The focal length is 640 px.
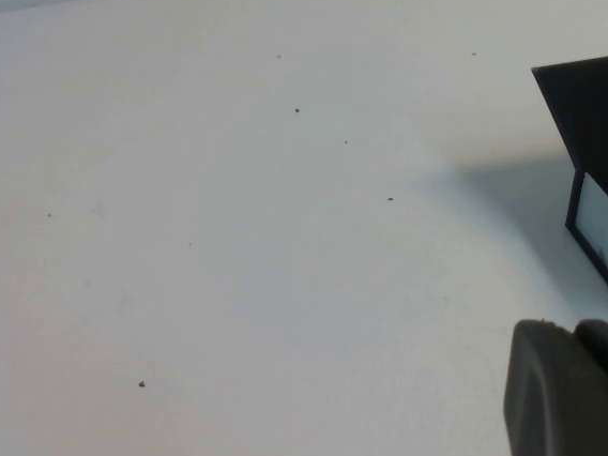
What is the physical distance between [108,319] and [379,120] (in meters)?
0.240

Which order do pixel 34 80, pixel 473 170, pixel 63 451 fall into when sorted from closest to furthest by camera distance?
pixel 63 451
pixel 473 170
pixel 34 80

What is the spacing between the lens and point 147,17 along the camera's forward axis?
28.20 inches

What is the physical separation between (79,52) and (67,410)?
0.456m

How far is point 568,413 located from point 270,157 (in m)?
0.402

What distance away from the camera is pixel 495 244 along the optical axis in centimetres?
35.8

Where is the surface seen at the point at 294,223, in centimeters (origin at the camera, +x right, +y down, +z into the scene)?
(-0.6, -0.3, 40.1)

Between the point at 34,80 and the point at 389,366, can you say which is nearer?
the point at 389,366

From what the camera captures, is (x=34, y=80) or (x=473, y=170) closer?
(x=473, y=170)

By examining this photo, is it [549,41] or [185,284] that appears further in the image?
[549,41]

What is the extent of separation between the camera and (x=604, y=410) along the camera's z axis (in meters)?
0.072

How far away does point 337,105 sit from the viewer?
1.654 feet

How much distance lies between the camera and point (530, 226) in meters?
0.364

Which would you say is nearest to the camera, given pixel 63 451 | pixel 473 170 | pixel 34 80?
pixel 63 451

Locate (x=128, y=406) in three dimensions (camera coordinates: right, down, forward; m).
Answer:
(-0.084, 0.086, 0.313)

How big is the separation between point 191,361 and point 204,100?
281 mm

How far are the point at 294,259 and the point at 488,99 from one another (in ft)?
0.675

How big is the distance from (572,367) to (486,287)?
0.840 ft

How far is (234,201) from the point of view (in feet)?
1.408

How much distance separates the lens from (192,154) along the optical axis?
483mm

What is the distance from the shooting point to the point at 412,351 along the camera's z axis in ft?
1.021

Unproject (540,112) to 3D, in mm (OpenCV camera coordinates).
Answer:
(164, -80, 449)

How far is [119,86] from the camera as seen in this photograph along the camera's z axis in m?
0.593
